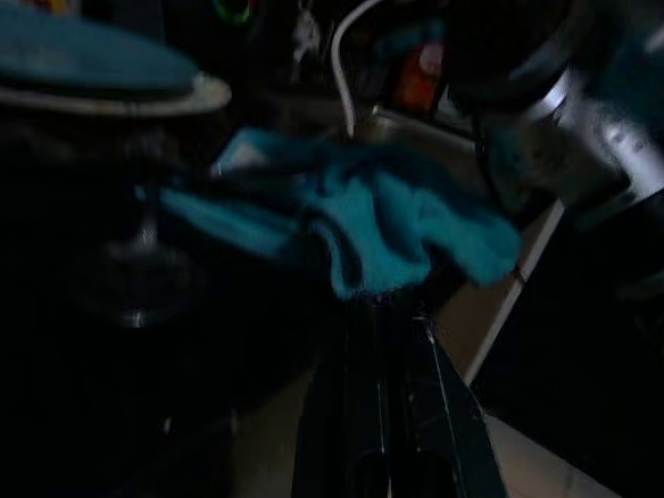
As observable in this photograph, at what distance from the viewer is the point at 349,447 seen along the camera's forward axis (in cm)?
6.6

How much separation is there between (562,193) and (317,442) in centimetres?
25.6

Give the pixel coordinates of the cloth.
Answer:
[374, 218]

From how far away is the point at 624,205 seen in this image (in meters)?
0.256

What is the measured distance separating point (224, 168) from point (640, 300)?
252 mm

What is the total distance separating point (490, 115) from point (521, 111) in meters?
0.016

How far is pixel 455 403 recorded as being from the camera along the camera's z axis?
72 mm

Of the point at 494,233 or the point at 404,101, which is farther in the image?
the point at 404,101

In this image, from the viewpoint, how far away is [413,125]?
935 millimetres

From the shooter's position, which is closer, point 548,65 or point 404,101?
point 548,65

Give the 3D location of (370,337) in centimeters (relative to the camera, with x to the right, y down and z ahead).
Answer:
(0.7, 1.6, 8.6)

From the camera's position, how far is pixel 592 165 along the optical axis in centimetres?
25.2

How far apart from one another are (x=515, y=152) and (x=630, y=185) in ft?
0.211

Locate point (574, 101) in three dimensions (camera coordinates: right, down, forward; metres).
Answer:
(0.126, -0.077, 0.237)

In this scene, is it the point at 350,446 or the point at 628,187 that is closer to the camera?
the point at 350,446

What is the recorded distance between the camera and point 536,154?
26.2 cm

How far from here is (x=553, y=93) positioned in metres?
0.229

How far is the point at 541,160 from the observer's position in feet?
0.867
